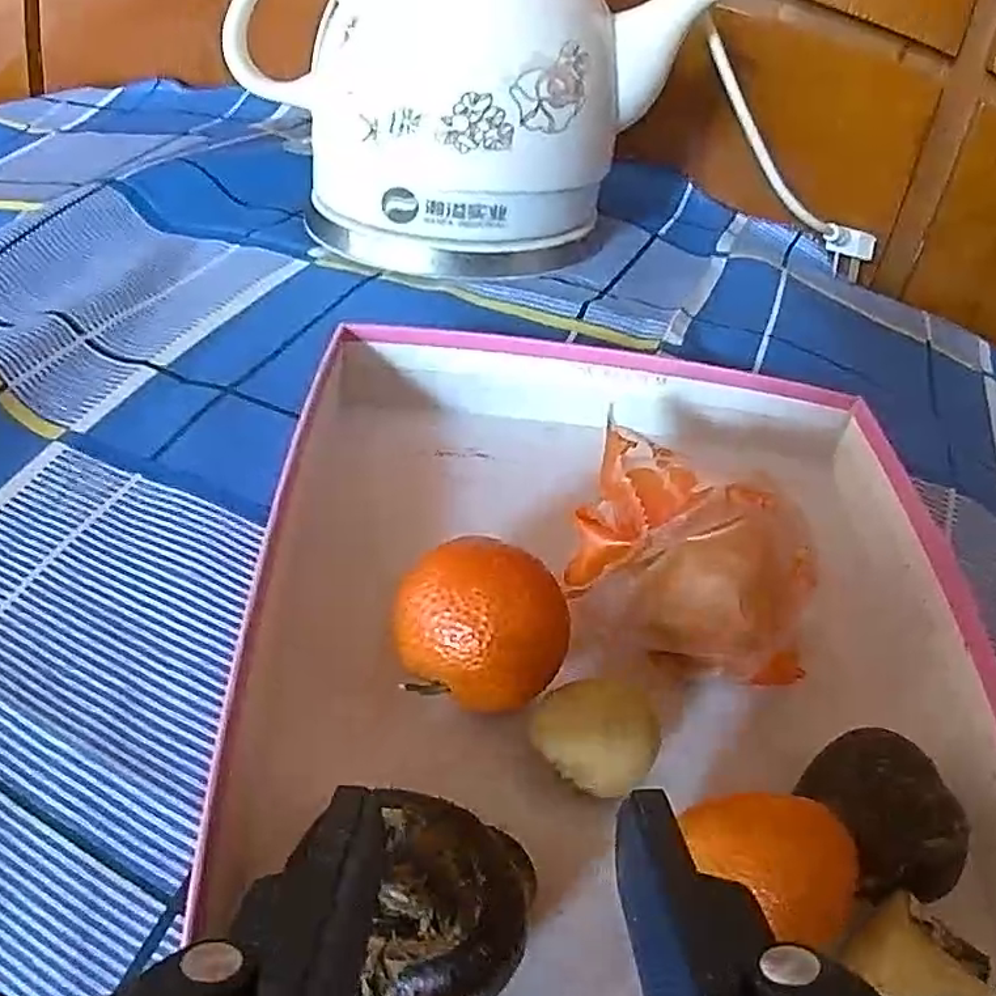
Input: When a scanner sweeps this picture from top to bottom, does it reach the small yellow-green fruit at 597,737 later than the white electric kettle?
Output: yes
Input: Would pushing the white electric kettle to the right, as seen from the camera, move it toward the bagged orange fruit at 699,577?
Output: yes
Input: To place a cup beside the bagged orange fruit at 699,577 on the side away from the white electric kettle, should it go left or right of the bagged orange fruit at 699,577 in the image?
Output: right
Input: In a camera coordinate system whose z axis points into the scene, would the small yellow-green fruit at 597,737 sit at a lower z than the white electric kettle?
Output: yes
Input: A gripper starting at the camera moves straight at a fixed speed. Which of the small yellow-green fruit at 597,737 or the white electric kettle takes more time to reach?
Output: the white electric kettle
